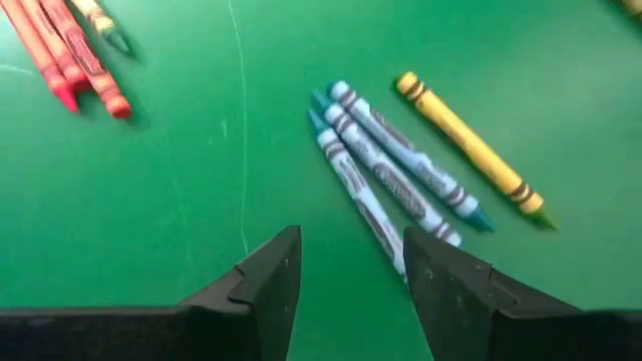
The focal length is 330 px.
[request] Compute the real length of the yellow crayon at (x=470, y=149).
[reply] around 0.093m
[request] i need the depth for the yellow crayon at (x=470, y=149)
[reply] around 0.137m
